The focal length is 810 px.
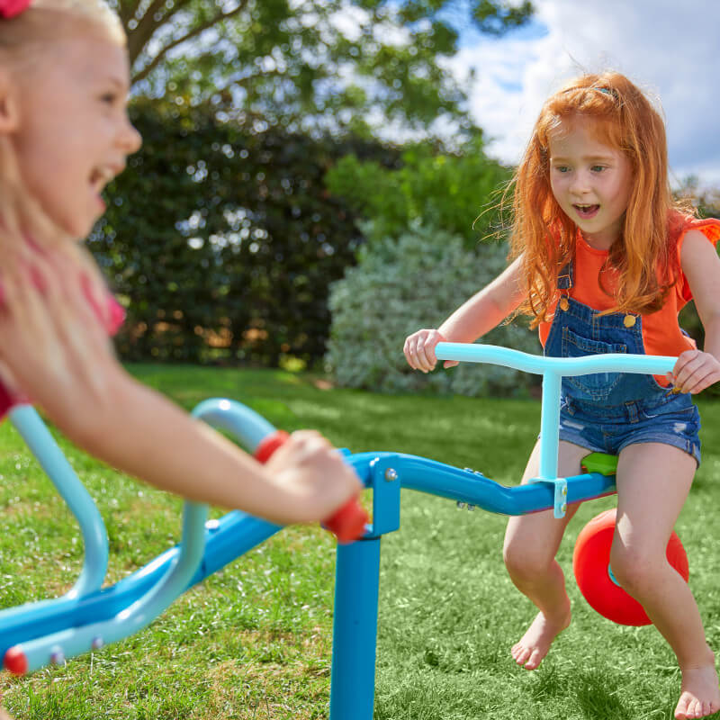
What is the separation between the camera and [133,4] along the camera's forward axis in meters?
8.16

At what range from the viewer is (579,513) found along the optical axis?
380cm

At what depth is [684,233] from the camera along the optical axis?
7.21ft

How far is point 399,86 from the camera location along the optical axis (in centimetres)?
941

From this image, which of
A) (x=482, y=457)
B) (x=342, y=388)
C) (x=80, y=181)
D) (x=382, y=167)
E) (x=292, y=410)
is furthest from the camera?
(x=382, y=167)

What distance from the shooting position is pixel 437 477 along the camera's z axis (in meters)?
1.51

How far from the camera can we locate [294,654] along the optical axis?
2.33 m

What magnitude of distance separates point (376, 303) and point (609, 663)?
514cm

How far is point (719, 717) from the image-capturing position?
2.08 m

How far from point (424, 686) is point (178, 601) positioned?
34.8 inches

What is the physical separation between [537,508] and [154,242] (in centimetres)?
696

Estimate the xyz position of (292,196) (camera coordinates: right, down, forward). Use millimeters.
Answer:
(-705, -1694, 8367)

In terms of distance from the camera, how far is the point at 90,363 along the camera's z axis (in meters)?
0.78

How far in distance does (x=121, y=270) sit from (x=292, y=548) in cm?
562

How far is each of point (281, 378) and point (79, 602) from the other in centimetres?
653

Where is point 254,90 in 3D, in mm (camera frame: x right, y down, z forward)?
(-1492, -3804, 11383)

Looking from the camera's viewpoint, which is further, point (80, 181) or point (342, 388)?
point (342, 388)

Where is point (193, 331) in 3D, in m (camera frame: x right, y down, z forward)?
(-1.73, -0.29, 8.39)

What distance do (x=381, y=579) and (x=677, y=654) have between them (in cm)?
114

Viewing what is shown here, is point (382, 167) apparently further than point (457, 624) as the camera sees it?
Yes

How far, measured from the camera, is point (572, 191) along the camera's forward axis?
83.7 inches

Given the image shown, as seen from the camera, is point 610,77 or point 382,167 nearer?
point 610,77

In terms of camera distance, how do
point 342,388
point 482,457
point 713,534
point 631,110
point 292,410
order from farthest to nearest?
point 342,388 → point 292,410 → point 482,457 → point 713,534 → point 631,110
